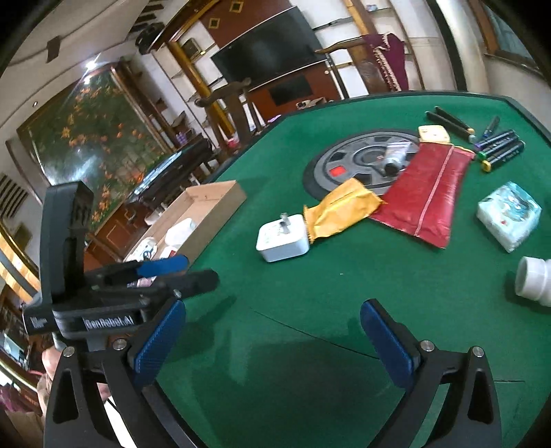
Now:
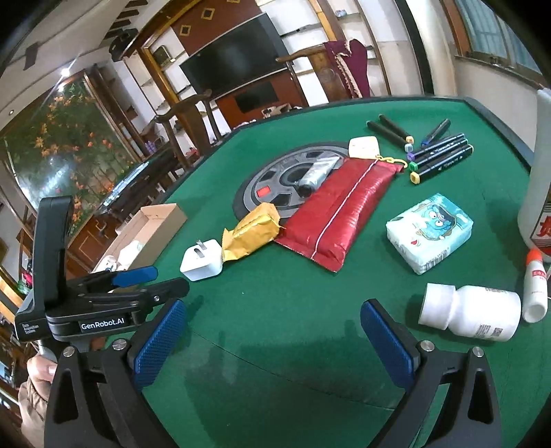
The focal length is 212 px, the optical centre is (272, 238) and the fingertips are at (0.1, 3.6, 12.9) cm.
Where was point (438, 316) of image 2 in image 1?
[535, 287]
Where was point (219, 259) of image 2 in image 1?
[305, 236]
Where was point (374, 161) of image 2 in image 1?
[451, 146]
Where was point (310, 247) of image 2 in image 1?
[413, 224]
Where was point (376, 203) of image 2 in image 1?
[460, 185]
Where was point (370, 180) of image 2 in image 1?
[454, 163]
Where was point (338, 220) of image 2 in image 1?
[436, 198]
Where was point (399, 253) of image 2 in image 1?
[490, 232]
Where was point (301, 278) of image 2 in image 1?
[406, 256]
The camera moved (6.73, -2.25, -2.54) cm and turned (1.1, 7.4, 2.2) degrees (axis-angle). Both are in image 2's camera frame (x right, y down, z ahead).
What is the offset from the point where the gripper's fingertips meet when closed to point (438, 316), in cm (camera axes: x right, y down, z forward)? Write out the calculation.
Same point in image 1: (535, 287)
Lens distortion: large, but it has little effect on this depth
Corrected for the turn = (535, 287) rotated by (-1.1, -7.4, -2.2) degrees = (477, 276)
Disparity in y = 276 − 316 = -40 px
Pixels from centre = 276 − 238 = 38 px
Depth = (focal length × move down − pixels from centre × move ahead) / disparity = (212 × (-2.25) − 38 × (-2.54)) / (-40) = (-477 − (-96.52)) / (-40) = -380.48 / (-40) = 9.5 cm
Right of the camera ≈ 10.4 cm
Down from the camera ≈ 4.9 cm
Offset = (right, down, depth) − fingertips = (10.4, 4.9, 9.5) − (0.1, 3.6, 12.9) = (10.3, 1.3, -3.4) cm
Would the fingertips close on that exact spot? no
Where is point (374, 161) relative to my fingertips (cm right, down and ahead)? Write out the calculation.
Same point in image 1: (451, 146)
Lens distortion: too large to triangulate
Depth by eye ≈ 22.7 cm
Right of the camera ≈ 12.6 cm
Down from the camera ≈ -9.5 cm
Offset = (right, down, depth) − fingertips = (12.6, -9.5, 22.7) − (0.1, 3.6, 12.9) = (12.5, -13.1, 9.8) cm
Would the fingertips close on that exact spot? no
